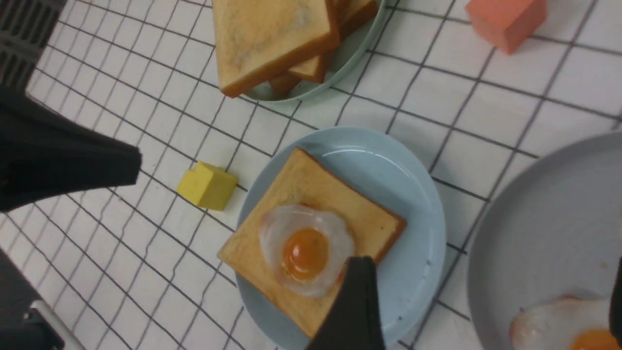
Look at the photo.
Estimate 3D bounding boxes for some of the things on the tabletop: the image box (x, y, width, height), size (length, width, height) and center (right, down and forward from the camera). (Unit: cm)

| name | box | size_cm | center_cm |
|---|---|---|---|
| yellow block | [176, 162, 62, 48] | [4.0, 3.4, 3.5] | [-9.6, 1.0, 42.6] |

